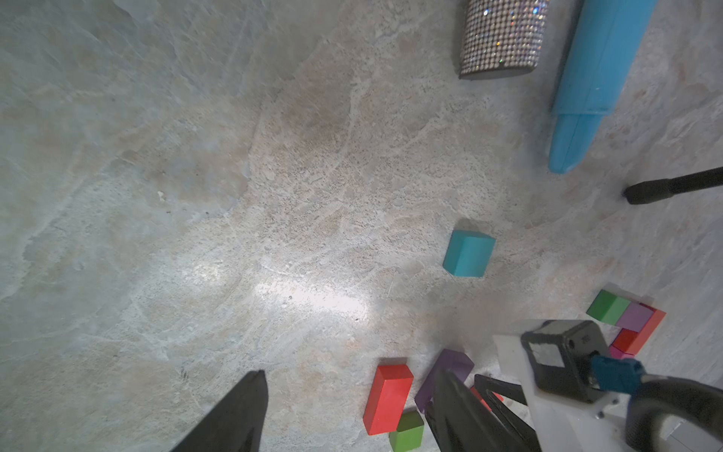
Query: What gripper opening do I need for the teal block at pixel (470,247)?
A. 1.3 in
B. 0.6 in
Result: A
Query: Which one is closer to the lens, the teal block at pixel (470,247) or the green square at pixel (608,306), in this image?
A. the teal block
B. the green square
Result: A
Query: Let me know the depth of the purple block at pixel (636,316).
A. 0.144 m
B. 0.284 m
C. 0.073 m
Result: B
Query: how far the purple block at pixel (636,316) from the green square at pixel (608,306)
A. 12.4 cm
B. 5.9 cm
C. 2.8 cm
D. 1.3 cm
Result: B
